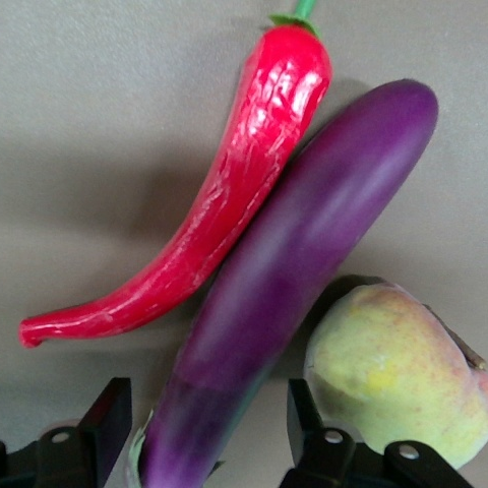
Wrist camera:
What left-right and up-down translation of the end effector aligns it with the red chili pepper, leaving depth alone? I need it in m. Reply in plain English.
To center the red chili pepper on the tool axis, the gripper moves 0.03 metres right and 0.12 metres up.
teleop check: sideways distance from claw to the purple eggplant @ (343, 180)? I need it in m. Reply in plain English.
Lining my fingers up with the purple eggplant takes a sideways move of 0.05 metres right.
Up or down, going by the wrist camera, to point the end effector at the purple eggplant? Reply in plain English.
In the wrist camera image, pointing straight at the purple eggplant requires the gripper to move up.
